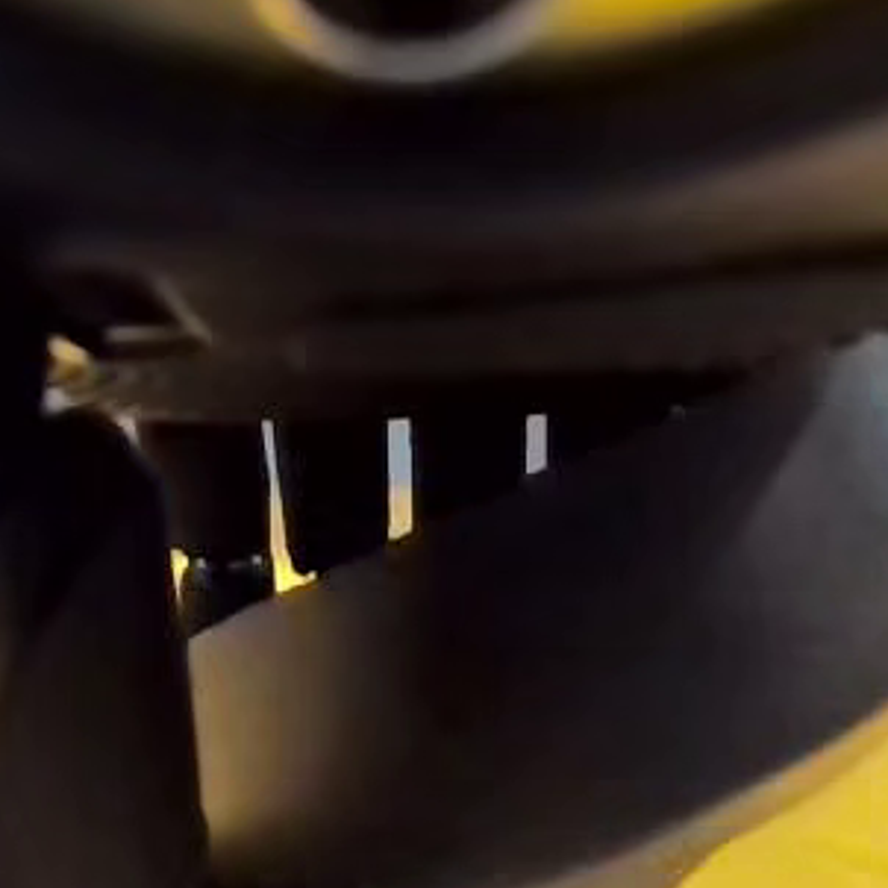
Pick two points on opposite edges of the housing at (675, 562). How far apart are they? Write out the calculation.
True size ~ 3.0 cm
Edges: (624, 444), (769, 775)
Size in pixels = sqrt((769 - 624)**2 + (775 - 444)**2) = 361 px
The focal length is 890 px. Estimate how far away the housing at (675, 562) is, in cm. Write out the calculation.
Distance from the camera = focal length * true size / size in pixels = 890 * 3.0 / 361 = 7.4 cm
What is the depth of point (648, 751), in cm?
7.4
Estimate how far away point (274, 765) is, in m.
0.085
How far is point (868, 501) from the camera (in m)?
0.075
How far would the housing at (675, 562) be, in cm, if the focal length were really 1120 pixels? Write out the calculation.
Distance from the camera = focal length * true size / size in pixels = 1120 * 3.0 / 361 = 9.3 cm
